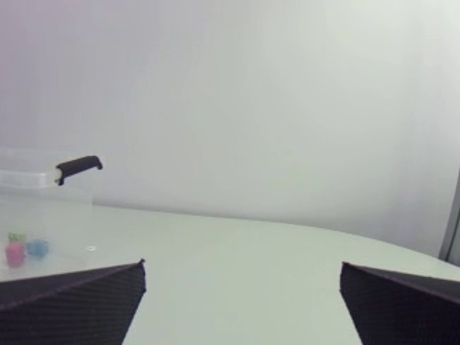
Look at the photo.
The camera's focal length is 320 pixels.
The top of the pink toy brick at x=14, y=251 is eight centimetres above the tabletop.
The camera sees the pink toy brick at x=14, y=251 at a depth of thirty-three centimetres.
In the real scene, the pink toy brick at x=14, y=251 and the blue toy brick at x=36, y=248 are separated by four centimetres, point to point.
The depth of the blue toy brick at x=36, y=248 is thirty-four centimetres.
